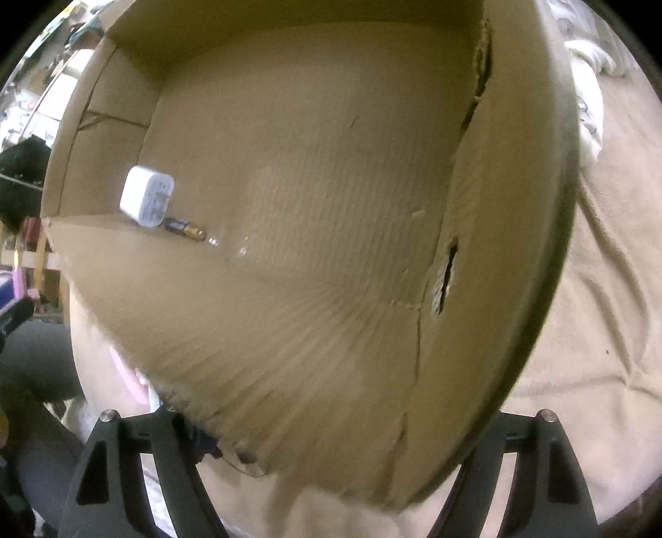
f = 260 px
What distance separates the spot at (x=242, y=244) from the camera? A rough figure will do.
6in
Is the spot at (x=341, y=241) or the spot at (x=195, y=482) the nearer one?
the spot at (x=195, y=482)
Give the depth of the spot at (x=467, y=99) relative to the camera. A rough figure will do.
4in
